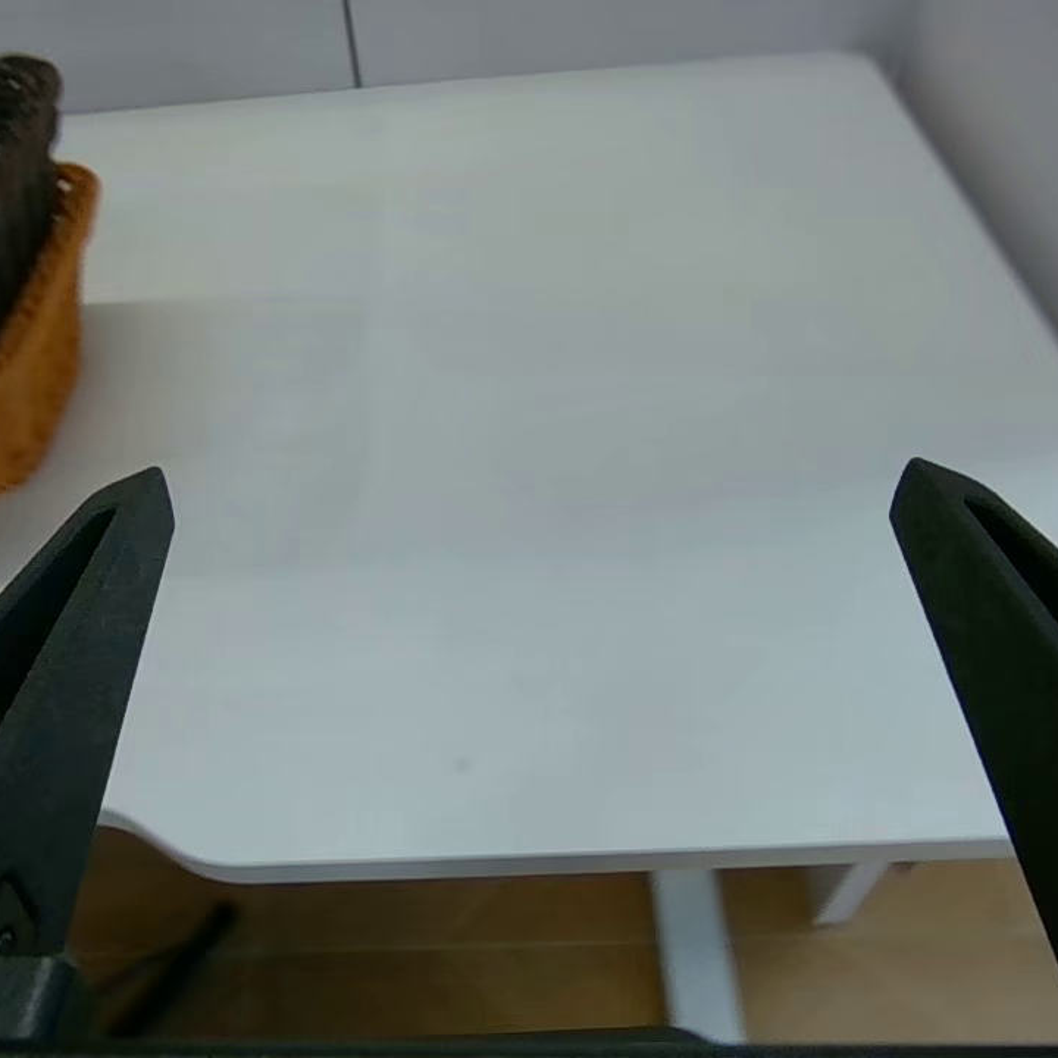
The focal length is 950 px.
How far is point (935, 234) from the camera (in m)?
0.517
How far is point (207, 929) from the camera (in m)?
0.920
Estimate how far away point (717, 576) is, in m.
0.381
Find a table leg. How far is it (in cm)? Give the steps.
Pixel: (692, 927)
Endpoints: (661, 961), (733, 952)
Apparent span = √((733 − 661)² + (961 − 952)²) = 73 px
Real span ≈ 6.6 cm
Distance from the camera = focal length × real span ÷ apparent span = 950 × 6.6 ÷ 73 = 85.9 cm
